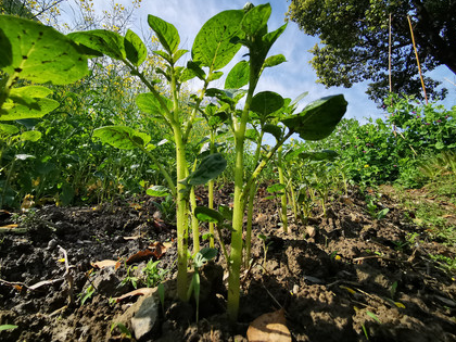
[request] Real size comparison: the thick green stem at column 238, row 209 versus the young seedling at column 264, row 109. Which is bigger?
[reply] the young seedling
[request] More than 4 cm wide: is that true of the young seedling at column 264, row 109? Yes or no?
[reply] yes
[request] From where this photo was taken, how far away is the thick green stem at column 238, row 209, in cm?
[reply] approximately 17.3 cm
[request] What distance separates the large green leaf at column 26, row 48 from the camera, in cm?
[reply] approximately 12.9 cm
[request] The young seedling at column 264, row 109 is how far from the large green leaf at column 26, row 48, in cm?
[reply] approximately 13.3 cm
